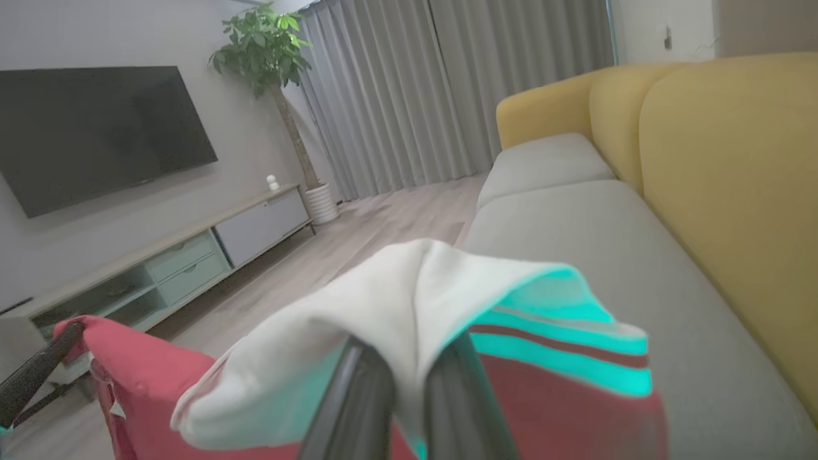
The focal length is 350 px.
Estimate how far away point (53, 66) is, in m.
1.83
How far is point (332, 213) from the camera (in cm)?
353.8
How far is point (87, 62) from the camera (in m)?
1.99
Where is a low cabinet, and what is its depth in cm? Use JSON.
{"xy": [165, 268], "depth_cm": 195.7}
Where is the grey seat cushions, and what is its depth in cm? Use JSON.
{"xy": [589, 247], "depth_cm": 82.9}
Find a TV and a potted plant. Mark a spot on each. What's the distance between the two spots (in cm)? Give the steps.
TV: pixel (80, 135), depth ≈ 185.9 cm
Potted plant: pixel (264, 50), depth ≈ 292.0 cm
Difference in the image plane ≈ 117.4 cm
Depth difference = 292.0 − 185.9 = 106.1 cm
Distance = √(difference in the image plane² + depth difference²) = √(117.4² + 106.1²) = 158.2 cm
